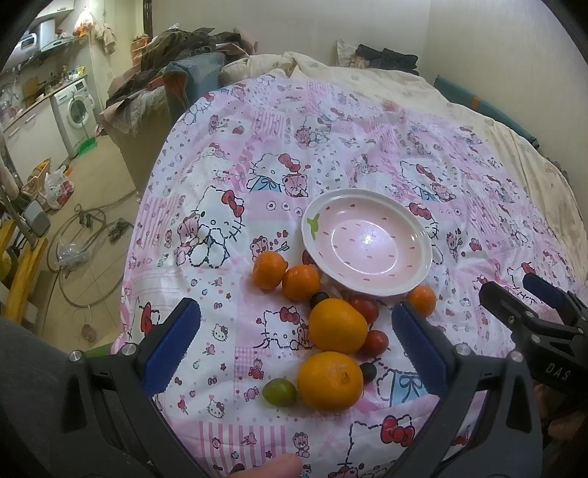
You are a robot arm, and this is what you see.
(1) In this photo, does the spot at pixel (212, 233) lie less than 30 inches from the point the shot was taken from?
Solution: yep
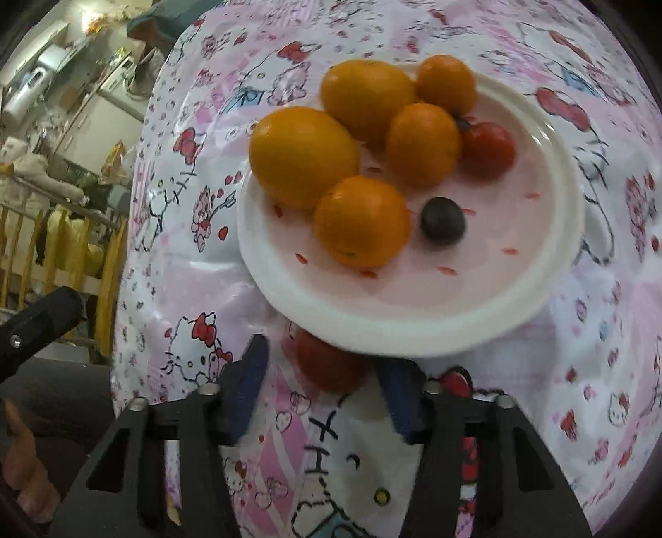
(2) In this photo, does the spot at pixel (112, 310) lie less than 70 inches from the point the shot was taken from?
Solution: yep
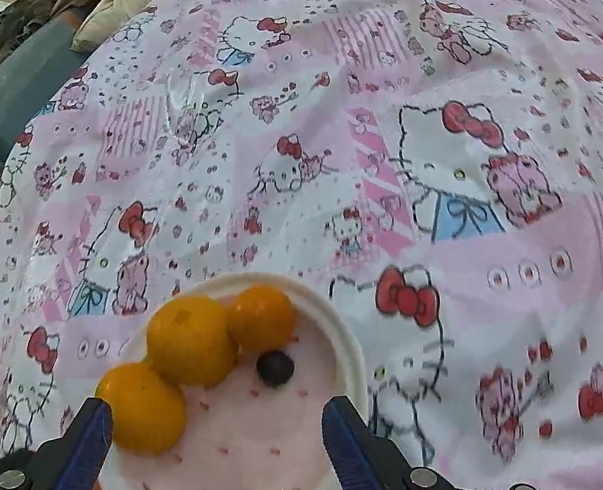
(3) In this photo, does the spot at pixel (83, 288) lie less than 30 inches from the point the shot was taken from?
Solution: yep
